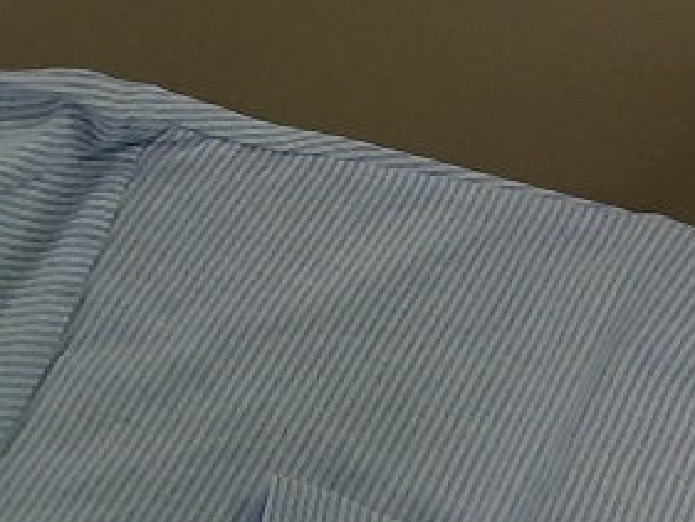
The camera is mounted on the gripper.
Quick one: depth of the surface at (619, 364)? 29.0 centimetres, roughly.
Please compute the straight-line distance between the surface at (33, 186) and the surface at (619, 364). My estimate is 15.1 centimetres.
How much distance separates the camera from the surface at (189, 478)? It's about 26.1 centimetres away.
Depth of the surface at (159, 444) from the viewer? About 26.3 centimetres.
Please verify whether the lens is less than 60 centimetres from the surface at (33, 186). yes
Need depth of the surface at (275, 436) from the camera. Maybe 26.8 centimetres.
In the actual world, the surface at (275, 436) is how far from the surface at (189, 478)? Straight line: 2.3 centimetres.
